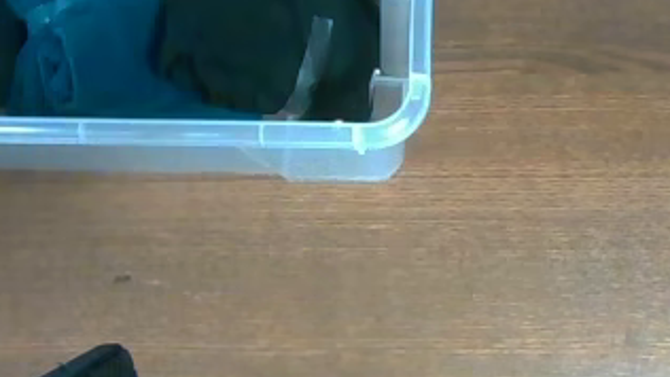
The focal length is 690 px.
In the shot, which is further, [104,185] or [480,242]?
[104,185]

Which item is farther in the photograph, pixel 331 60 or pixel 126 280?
pixel 126 280

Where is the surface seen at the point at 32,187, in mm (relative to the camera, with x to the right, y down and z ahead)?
(-185, -2, 474)

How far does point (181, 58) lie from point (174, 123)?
0.195ft

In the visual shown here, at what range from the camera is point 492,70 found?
0.452 metres

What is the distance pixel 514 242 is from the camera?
42.1 cm

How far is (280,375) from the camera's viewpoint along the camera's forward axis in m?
0.422

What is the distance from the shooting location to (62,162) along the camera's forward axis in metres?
0.451

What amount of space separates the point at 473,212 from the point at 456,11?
144 mm

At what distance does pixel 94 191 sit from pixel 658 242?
1.168ft

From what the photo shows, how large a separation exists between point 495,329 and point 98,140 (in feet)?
0.785

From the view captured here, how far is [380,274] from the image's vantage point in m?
0.428

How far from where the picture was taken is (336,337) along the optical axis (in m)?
0.422

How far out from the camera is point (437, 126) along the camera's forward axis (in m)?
0.447

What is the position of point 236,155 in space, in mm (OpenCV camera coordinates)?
(-53, -19, 408)

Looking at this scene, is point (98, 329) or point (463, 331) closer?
point (463, 331)

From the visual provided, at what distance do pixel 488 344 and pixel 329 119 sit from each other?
0.163 m

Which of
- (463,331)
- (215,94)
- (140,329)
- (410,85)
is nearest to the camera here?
(410,85)

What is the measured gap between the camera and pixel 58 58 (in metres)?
0.391

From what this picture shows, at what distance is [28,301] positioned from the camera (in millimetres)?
454

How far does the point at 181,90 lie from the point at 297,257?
125 mm

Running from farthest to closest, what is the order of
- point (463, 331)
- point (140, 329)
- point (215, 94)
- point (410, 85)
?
1. point (140, 329)
2. point (463, 331)
3. point (215, 94)
4. point (410, 85)

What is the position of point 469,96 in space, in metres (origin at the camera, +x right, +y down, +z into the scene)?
(0.090, -0.061, 0.450)
